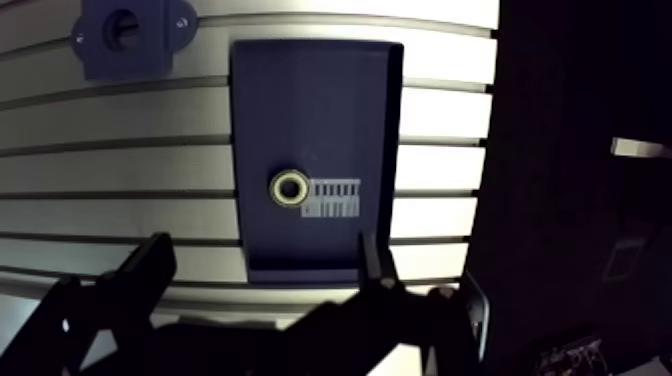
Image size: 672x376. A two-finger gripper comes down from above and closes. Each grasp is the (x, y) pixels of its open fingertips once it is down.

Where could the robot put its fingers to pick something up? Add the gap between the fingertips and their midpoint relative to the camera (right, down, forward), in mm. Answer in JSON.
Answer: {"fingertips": [[258, 183], [323, 186]], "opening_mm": 54, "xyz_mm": [-34, -11, 322]}

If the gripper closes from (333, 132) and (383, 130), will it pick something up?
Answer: No

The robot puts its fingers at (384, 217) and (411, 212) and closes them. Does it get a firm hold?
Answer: No

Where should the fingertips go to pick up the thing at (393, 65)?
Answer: [[374, 143], [405, 142]]

